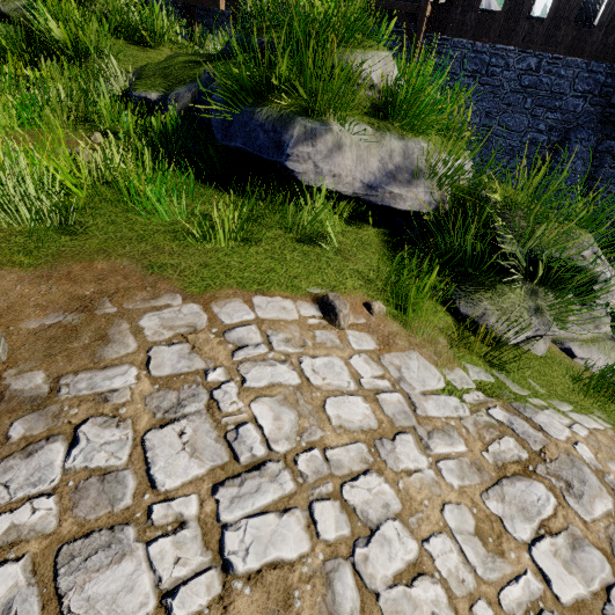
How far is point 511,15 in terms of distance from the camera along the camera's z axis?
1588 cm

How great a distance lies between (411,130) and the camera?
4.15 meters

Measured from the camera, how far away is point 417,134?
423 cm

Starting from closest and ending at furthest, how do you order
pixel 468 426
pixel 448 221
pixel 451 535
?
pixel 451 535 < pixel 468 426 < pixel 448 221

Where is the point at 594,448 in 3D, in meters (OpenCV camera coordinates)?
(2.07, 1.02, 2.54)

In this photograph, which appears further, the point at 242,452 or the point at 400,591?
the point at 242,452

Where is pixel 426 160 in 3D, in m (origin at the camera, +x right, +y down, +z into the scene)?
(1.27, -1.55, 3.87)

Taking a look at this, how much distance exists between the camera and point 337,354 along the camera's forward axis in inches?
105

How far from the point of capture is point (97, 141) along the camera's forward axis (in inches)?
197

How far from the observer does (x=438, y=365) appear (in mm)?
3046

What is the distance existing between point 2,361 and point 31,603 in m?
1.36

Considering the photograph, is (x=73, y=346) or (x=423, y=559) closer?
(x=423, y=559)

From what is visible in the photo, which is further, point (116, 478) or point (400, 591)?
point (116, 478)

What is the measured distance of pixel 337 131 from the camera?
3828mm

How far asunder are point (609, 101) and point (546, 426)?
20435mm

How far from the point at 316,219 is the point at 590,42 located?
19582 mm

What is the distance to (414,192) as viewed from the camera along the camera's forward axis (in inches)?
163

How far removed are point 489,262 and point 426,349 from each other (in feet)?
4.10

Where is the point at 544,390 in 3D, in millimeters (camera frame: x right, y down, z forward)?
(2255, 792, 3379)

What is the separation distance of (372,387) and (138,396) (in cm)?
144

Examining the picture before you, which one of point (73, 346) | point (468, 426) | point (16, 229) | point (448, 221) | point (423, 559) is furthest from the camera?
point (448, 221)

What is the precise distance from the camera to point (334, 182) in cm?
393

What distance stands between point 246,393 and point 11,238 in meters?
2.40
